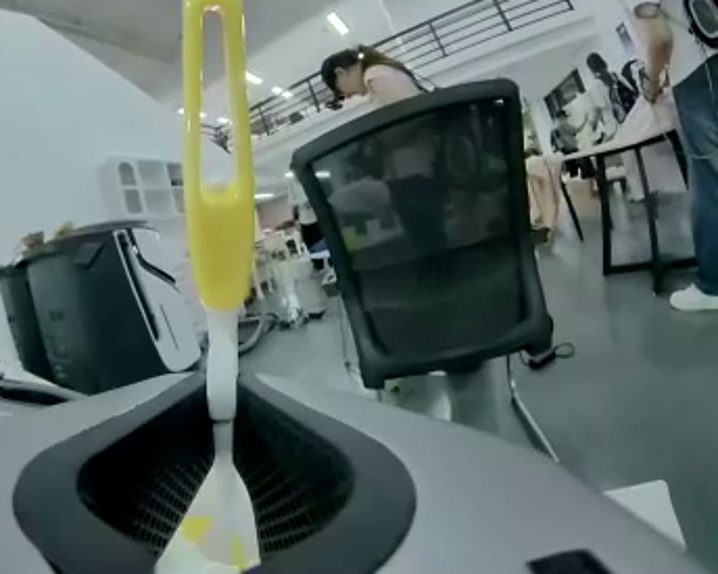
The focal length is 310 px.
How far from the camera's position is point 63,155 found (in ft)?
5.435

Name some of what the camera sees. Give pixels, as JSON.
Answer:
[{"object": "brush", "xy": [216, 170]}]

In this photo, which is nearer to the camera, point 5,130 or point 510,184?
point 510,184

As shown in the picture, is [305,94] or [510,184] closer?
[510,184]

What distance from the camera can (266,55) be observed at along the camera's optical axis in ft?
17.181

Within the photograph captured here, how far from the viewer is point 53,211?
5.165ft

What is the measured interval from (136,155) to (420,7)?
555.4 centimetres

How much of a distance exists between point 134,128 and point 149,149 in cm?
28.8

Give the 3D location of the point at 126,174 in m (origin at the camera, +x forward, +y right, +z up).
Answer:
(2.226, -2.101, 1.000)

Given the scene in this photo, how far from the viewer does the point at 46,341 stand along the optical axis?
3.327ft

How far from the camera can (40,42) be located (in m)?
1.318

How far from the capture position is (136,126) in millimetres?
2452

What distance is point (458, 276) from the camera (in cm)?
77.9

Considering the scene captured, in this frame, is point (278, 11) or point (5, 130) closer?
point (5, 130)

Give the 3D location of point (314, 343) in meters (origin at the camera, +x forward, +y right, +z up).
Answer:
(2.259, -0.300, -0.398)

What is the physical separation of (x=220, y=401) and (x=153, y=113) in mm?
3989

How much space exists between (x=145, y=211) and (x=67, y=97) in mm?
1393

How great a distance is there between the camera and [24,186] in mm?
1332
